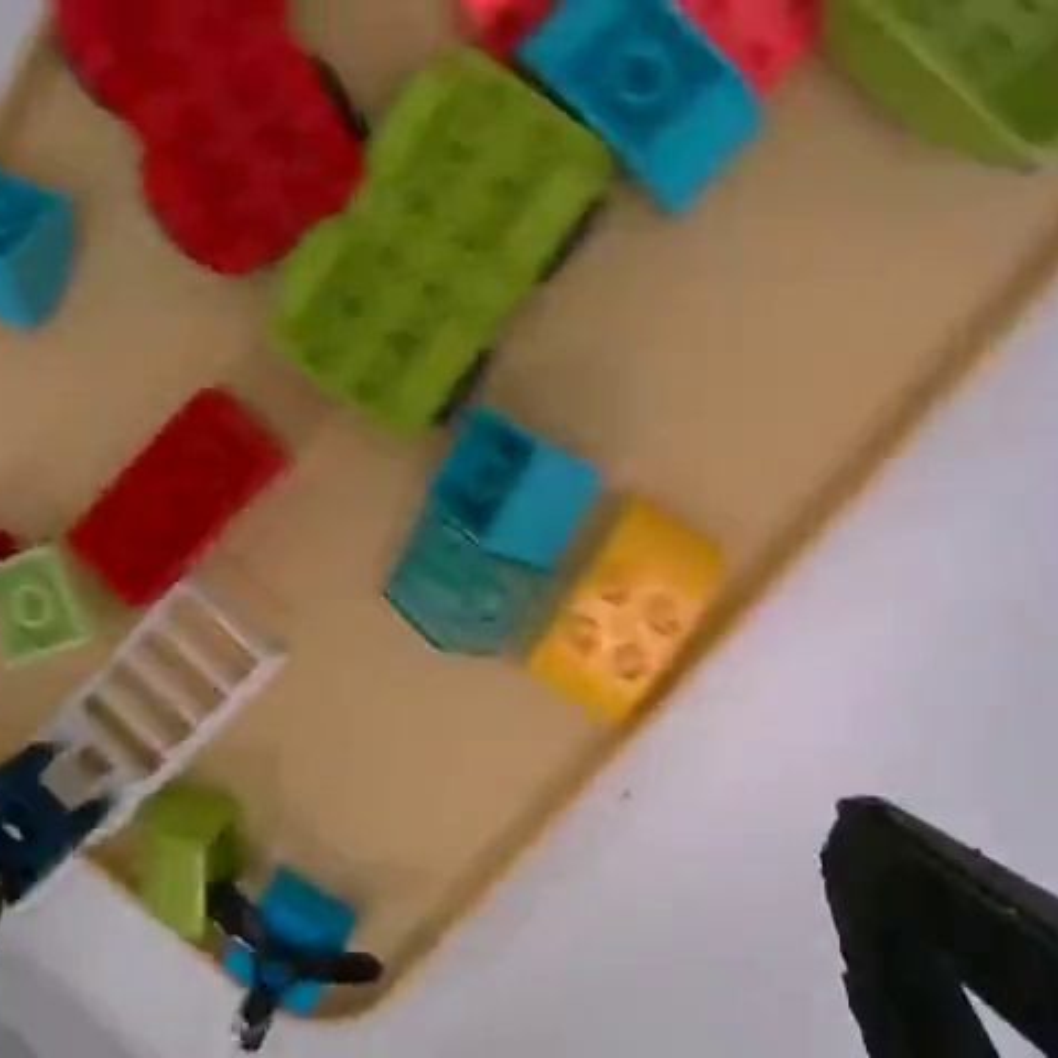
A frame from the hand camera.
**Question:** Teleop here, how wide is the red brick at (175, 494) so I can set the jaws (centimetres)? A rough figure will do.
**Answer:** 3 centimetres

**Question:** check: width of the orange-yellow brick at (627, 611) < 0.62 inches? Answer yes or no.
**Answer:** no

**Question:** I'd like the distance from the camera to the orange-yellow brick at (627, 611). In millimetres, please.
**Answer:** 240 millimetres

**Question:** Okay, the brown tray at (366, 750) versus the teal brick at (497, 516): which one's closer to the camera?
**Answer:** the teal brick

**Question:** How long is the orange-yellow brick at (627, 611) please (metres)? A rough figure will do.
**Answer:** 0.06 metres

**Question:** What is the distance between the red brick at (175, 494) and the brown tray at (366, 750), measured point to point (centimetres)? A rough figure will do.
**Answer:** 10 centimetres

